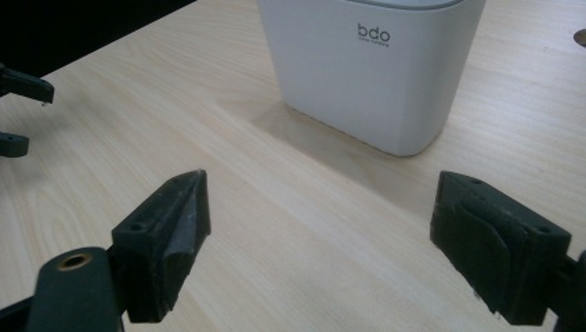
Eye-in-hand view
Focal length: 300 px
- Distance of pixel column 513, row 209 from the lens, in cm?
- 7.2 cm
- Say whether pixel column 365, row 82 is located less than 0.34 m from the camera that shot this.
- Yep
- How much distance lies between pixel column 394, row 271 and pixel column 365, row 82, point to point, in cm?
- 11.8 cm
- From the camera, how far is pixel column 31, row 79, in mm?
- 307 mm
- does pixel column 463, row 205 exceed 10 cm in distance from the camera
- Nope
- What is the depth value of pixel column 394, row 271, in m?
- 0.175 m
